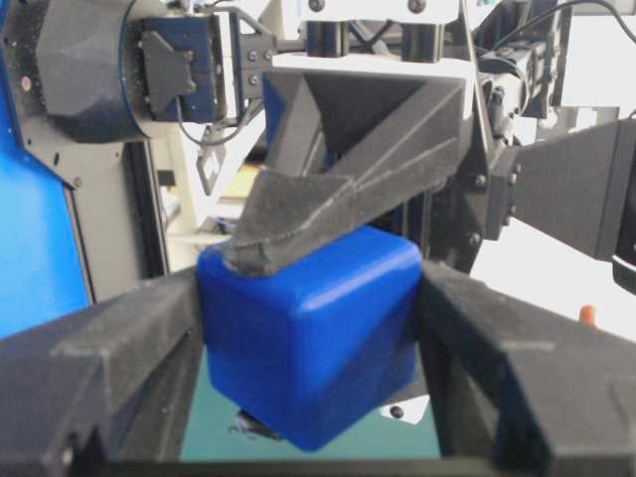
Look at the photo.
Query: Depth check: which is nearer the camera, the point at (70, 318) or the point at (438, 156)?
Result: the point at (70, 318)
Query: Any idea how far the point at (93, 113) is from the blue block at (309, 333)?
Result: 47.0 cm
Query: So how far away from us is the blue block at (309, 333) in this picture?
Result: 11.7 cm
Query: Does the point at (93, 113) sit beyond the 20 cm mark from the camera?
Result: yes
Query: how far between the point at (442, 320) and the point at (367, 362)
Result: 2.0 cm
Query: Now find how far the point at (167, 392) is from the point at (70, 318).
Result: 2.7 cm
